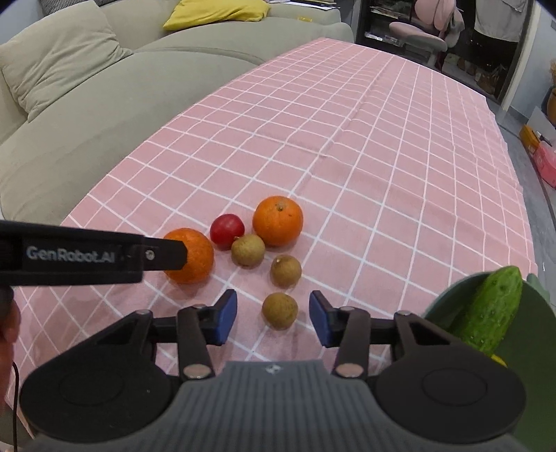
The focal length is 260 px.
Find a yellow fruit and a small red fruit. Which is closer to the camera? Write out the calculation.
Yellow fruit: pixel (280, 308), depth ≈ 18.1 cm
Small red fruit: pixel (228, 226), depth ≈ 21.9 cm
Compare the depths: 18.1 < 21.9
Closer: yellow fruit
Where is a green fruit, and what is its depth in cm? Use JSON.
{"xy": [481, 325], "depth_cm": 10.6}
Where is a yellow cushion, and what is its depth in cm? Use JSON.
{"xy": [250, 11], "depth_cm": 81.1}
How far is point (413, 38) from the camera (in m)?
1.284
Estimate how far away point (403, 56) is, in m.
1.682
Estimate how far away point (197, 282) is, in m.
0.200
